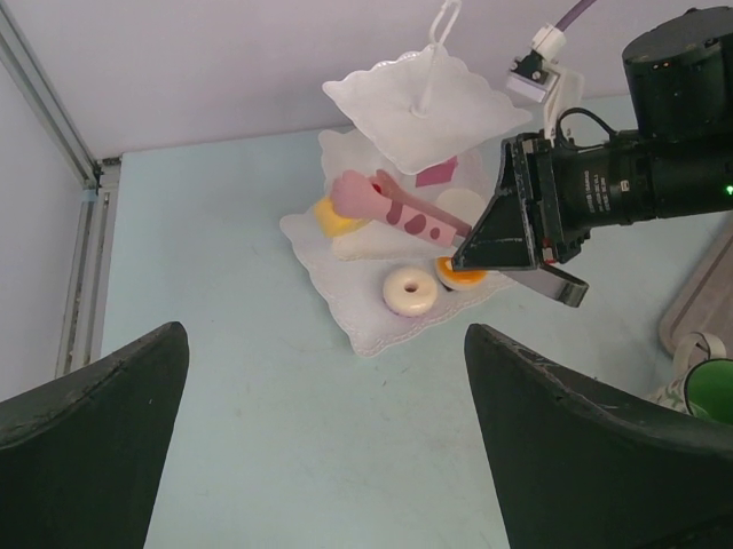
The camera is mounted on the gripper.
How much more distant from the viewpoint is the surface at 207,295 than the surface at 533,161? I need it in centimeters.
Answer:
28.4
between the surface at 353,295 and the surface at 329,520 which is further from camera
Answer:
surface at 353,295
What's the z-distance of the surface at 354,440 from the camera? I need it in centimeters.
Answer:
55.8
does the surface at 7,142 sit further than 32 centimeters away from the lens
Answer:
Yep
